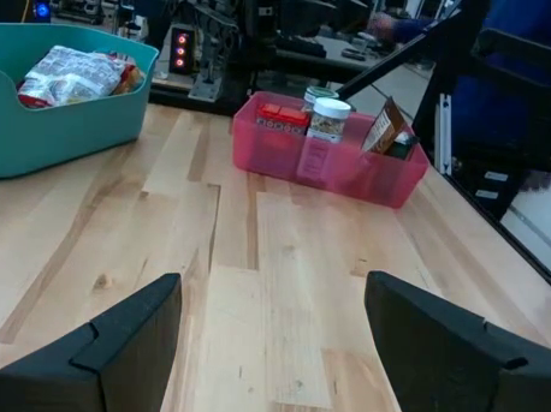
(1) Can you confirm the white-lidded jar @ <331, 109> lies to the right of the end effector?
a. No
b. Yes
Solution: b.
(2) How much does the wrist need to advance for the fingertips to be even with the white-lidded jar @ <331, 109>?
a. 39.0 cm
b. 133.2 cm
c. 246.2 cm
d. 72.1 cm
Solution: a.
